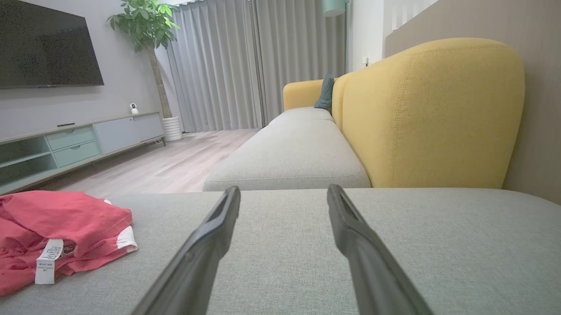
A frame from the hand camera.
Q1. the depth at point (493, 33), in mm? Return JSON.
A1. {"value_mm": 567}

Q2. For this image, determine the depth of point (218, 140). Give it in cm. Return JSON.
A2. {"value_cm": 313.6}

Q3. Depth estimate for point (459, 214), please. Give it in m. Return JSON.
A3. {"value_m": 0.344}

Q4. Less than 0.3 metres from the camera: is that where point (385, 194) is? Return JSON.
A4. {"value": false}

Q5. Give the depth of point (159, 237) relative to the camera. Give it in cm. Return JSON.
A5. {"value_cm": 35.4}

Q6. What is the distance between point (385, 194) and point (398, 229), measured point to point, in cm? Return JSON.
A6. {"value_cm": 13.2}

